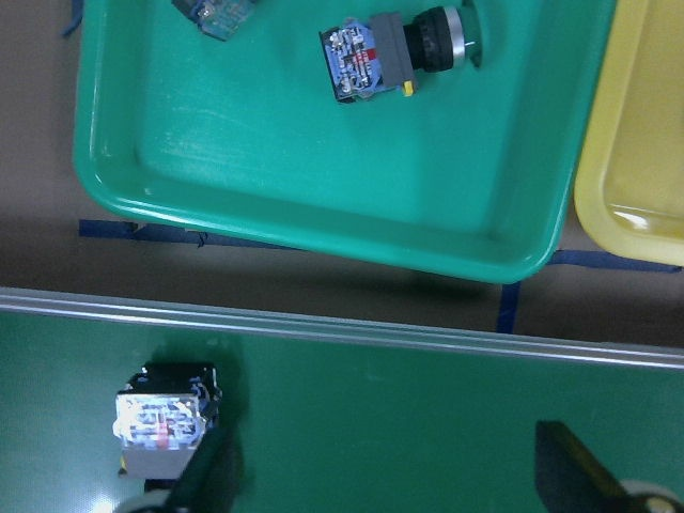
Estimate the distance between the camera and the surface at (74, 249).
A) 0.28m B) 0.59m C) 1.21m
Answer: A)
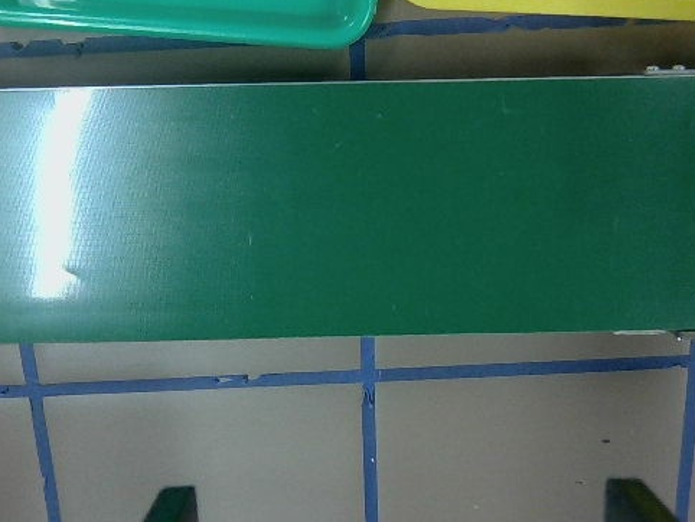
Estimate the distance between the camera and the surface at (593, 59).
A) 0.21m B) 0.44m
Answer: B)
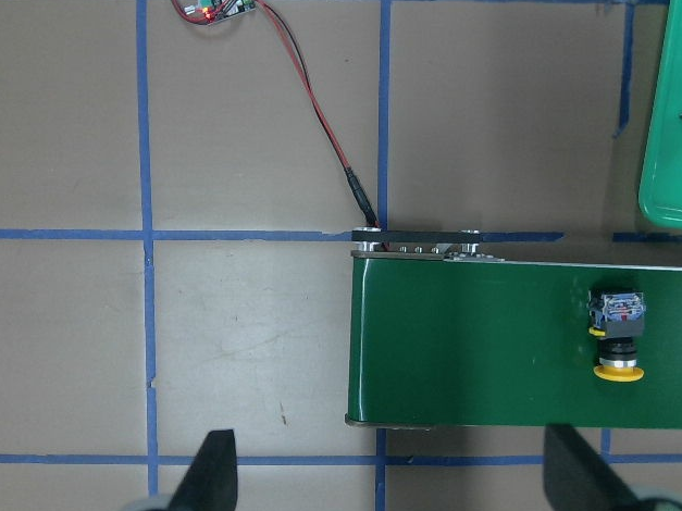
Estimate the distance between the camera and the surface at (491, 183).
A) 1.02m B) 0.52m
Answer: B)
